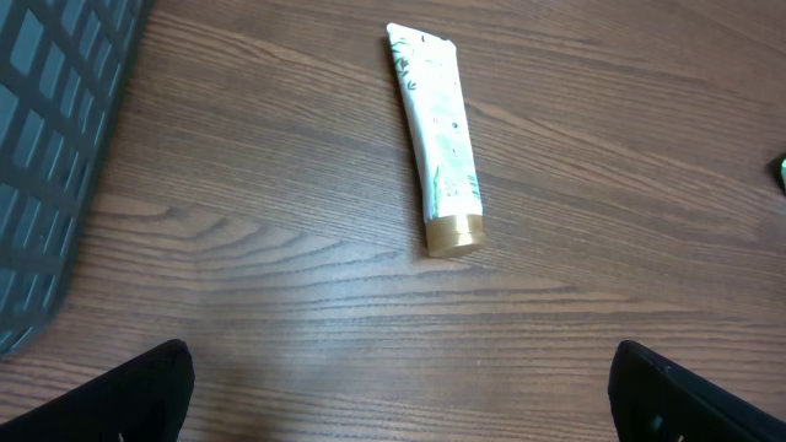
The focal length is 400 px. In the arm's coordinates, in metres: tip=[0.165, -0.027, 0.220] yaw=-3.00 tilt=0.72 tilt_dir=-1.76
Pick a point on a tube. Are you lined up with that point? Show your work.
Tube: pixel (436, 136)
Spot straight below the gripper: (312, 324)
Offset right in the picture ≈ 0.089 m
Offset up in the picture ≈ 0.151 m
Picture right, in the arm's axes = (cos(yaw), sin(yaw)) = (cos(-3.00), sin(-3.00)) = (-0.990, -0.141)
Picture up, in the arm's axes = (-sin(yaw), cos(yaw)) = (0.141, -0.990)
Move = offset right × picture right + offset up × picture up = 0.089 × (-0.990, -0.141) + 0.151 × (0.141, -0.990) = (-0.067, -0.162) m
New position = tip + move = (0.165, -0.027) + (-0.067, -0.162) = (0.098, -0.189) m
Length of the move = √((-0.067)² + (-0.162)²) = 0.175 m
Lined up (within 0.02 m)? 0.175 ≥ 0.02, so no
